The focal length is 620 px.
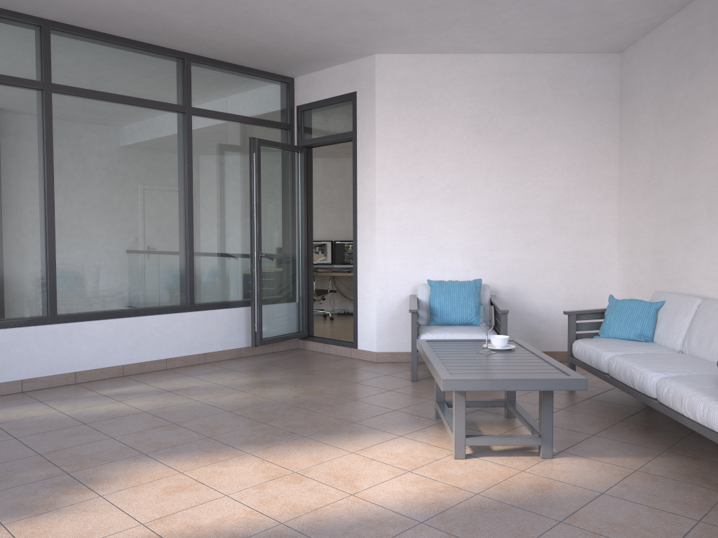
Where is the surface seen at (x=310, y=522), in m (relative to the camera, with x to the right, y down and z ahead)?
(-0.20, 1.03, 2.53)

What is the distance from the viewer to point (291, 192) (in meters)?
6.42

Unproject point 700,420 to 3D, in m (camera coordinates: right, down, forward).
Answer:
(1.65, 0.73, 3.01)

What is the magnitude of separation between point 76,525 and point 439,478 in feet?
5.27

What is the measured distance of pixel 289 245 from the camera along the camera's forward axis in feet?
21.1

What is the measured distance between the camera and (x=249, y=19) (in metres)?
4.90

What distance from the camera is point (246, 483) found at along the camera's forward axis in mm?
2942

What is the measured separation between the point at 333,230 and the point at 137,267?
5.48m

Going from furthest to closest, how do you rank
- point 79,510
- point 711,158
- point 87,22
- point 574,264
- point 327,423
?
point 574,264 > point 87,22 > point 711,158 > point 327,423 > point 79,510

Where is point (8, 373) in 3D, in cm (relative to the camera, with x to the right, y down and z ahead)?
(-265, 79, 470)

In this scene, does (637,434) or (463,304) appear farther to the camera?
(463,304)

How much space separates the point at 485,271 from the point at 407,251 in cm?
76

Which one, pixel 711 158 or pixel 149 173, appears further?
pixel 149 173

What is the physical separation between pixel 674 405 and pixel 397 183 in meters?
3.27

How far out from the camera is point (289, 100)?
6.60 meters

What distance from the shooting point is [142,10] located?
4.69 metres

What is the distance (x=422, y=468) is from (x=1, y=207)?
12.2ft

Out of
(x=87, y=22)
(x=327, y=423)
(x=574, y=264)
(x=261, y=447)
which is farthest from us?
(x=574, y=264)

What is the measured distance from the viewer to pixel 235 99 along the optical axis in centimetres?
615

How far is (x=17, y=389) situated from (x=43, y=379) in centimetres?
19

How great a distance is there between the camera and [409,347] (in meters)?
5.91

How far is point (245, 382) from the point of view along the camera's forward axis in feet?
16.7

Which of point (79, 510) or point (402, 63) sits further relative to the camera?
point (402, 63)
